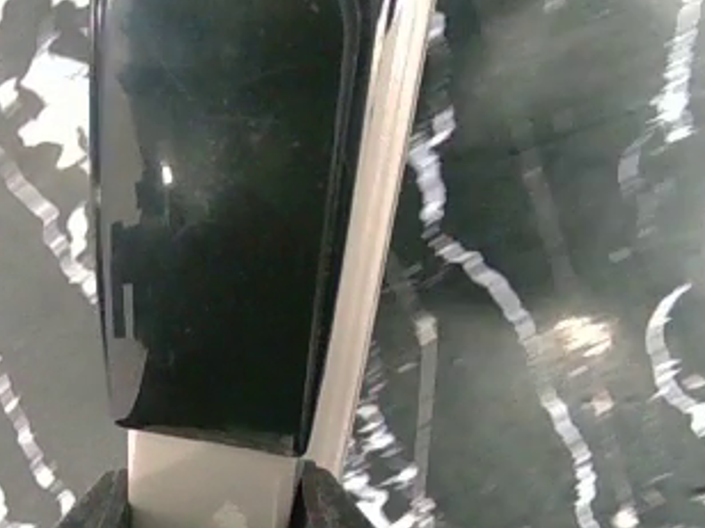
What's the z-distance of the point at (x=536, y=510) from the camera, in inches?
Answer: The point at (x=536, y=510) sits about 8.7in away.
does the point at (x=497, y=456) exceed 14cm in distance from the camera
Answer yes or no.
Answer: Yes
